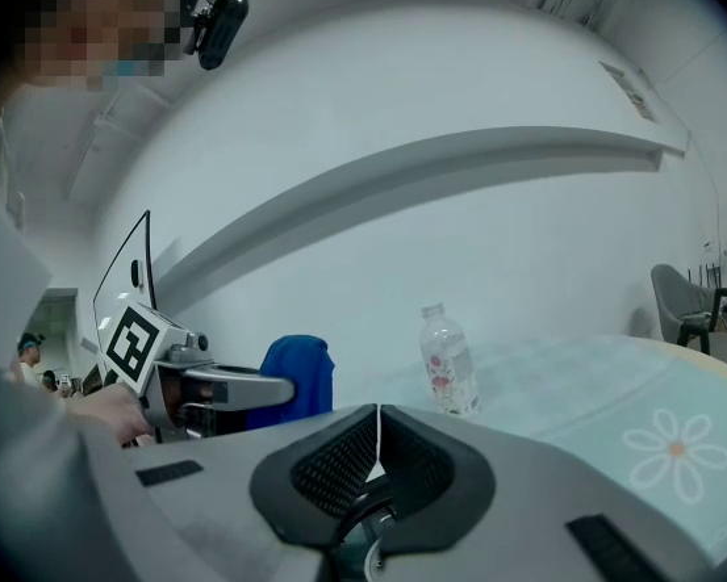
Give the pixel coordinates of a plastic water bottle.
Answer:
[448, 359]

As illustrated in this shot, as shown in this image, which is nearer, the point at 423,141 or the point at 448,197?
the point at 423,141

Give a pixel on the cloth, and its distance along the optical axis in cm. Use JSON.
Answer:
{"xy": [292, 375], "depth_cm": 18.1}

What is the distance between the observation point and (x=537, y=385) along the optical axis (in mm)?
295

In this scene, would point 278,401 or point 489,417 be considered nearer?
point 278,401

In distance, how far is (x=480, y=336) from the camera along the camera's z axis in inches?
25.68

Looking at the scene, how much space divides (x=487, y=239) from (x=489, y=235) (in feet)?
0.066

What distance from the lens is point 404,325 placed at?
70.9 centimetres

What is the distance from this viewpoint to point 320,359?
0.638 ft

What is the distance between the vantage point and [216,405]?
138 mm

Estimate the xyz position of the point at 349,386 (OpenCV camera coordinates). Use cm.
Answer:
(-6.3, 38.2, 74.2)

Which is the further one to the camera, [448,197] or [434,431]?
[448,197]

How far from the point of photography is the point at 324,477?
54mm

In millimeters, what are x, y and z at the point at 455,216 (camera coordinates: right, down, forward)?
(340, -287, 677)

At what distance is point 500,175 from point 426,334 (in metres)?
0.779

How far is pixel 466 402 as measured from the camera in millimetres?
288

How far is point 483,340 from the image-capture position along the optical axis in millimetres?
650

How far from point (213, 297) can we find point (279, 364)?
95.3 centimetres

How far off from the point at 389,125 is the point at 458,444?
816 millimetres
